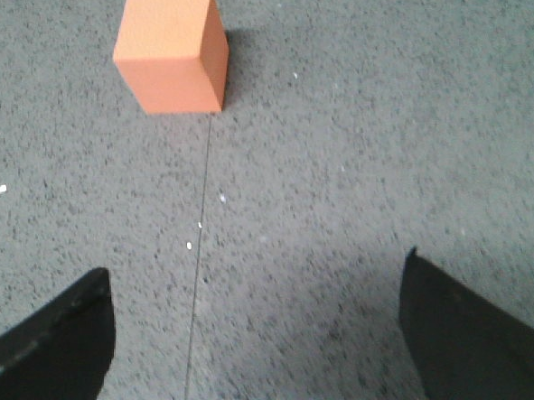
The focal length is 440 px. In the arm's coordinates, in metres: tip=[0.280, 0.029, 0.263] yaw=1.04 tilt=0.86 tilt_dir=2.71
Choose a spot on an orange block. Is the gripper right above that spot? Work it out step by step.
Orange block: at (172, 50)
Where the gripper would land: (293, 359)
Gap right in the image: about -0.062 m
Gap up in the image: about 0.178 m
Image right, in the arm's axes = (cos(yaw), sin(yaw)) = (cos(1.04), sin(1.04)) = (0.506, 0.862)
Image up, in the arm's axes = (-sin(yaw), cos(yaw)) = (-0.862, 0.506)
Move = gap right * image right + gap up * image up = -0.062 * (0.506, 0.862) + 0.178 * (-0.862, 0.506) = (-0.185, 0.037) m
New position = tip + move = (0.280, 0.029) + (-0.185, 0.037) = (0.095, 0.066) m
Distance to move = sqrt((-0.185)^2 + 0.037^2) = 0.189 m
Lined up (within 0.02 m)? 0.189 >= 0.02, so no
